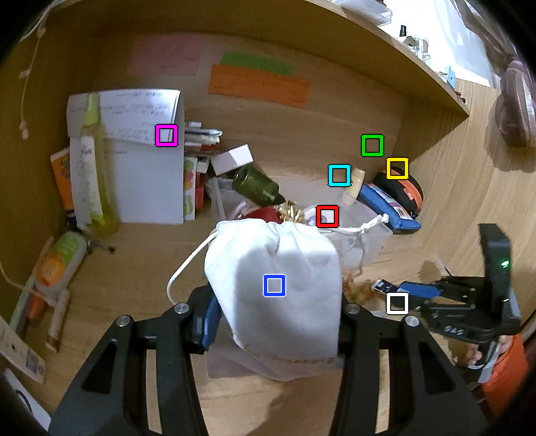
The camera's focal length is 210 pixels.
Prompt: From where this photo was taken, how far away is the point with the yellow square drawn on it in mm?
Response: Seen from the camera, the point with the yellow square drawn on it lies at a depth of 457 mm.

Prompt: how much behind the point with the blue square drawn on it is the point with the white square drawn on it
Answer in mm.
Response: Behind the point with the blue square drawn on it, at a greater camera distance, sits the point with the white square drawn on it, by 127 mm.

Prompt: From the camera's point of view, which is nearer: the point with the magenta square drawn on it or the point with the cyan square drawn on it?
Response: In the depth comparison of the point with the magenta square drawn on it and the point with the cyan square drawn on it, the closer one is the point with the magenta square drawn on it.

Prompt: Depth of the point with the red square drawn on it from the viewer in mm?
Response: In camera coordinates, the point with the red square drawn on it has a depth of 271 mm.

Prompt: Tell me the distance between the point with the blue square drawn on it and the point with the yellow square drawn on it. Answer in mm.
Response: The estimated distance from the point with the yellow square drawn on it to the point with the blue square drawn on it is 535 mm.

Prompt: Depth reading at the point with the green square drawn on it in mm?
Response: Measured from the camera, the point with the green square drawn on it is 489 mm away.

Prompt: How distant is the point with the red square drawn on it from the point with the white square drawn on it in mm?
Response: The Euclidean distance from the point with the white square drawn on it to the point with the red square drawn on it measures 149 mm.

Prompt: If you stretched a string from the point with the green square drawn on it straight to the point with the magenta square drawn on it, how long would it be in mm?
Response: The distance from the point with the green square drawn on it to the point with the magenta square drawn on it is 504 mm.

